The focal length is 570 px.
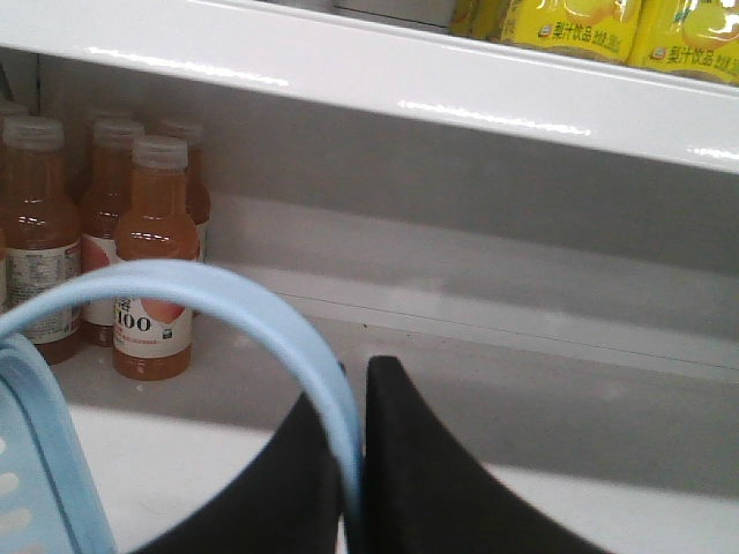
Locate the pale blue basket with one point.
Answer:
(35, 463)

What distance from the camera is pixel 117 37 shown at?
0.196m

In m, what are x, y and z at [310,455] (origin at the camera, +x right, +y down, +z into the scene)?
(-0.006, 0.028, 0.079)

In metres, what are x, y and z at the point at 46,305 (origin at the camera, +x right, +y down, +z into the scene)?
(-0.058, 0.010, 0.108)

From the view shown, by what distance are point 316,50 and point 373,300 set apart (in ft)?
1.479

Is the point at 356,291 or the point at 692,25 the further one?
the point at 356,291

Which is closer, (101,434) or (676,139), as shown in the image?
(676,139)

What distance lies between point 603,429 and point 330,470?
0.531m

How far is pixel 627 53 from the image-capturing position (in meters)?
0.297

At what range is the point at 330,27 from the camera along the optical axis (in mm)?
199

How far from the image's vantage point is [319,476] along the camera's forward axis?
2.90 inches

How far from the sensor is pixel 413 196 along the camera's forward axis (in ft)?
1.894

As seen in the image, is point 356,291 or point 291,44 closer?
point 291,44

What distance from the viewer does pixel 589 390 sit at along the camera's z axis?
1.937 feet

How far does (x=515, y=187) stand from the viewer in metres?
0.568

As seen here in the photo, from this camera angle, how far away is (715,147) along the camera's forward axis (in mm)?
221

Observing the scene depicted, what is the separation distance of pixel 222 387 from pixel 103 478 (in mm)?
130

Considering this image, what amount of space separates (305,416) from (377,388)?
0.015m
